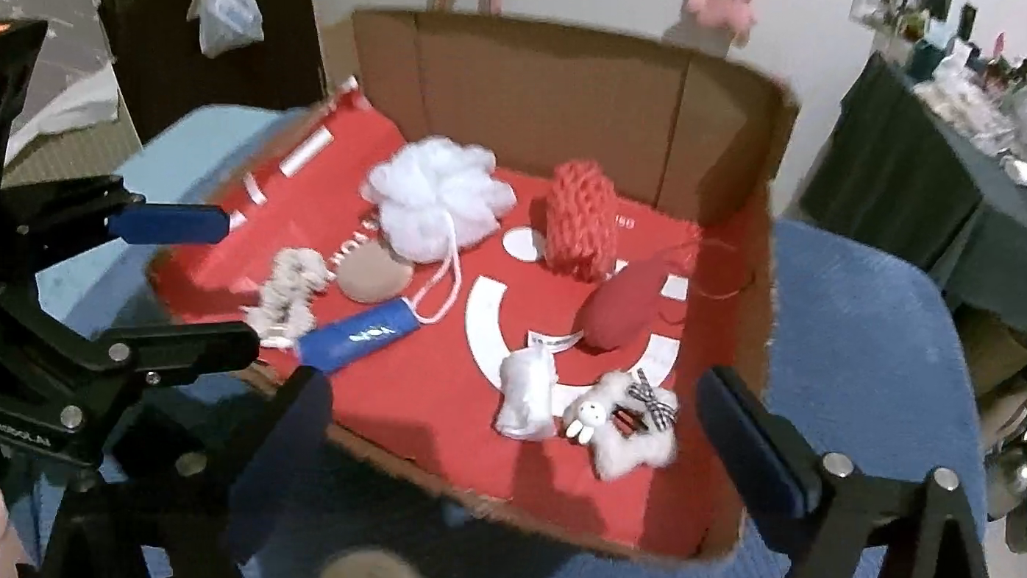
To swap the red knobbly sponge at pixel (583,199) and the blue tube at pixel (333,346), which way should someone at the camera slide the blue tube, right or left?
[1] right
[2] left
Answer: 1
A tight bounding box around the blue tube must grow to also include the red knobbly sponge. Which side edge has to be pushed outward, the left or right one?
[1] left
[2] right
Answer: 2
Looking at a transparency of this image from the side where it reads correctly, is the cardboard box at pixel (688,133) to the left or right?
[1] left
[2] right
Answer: 2
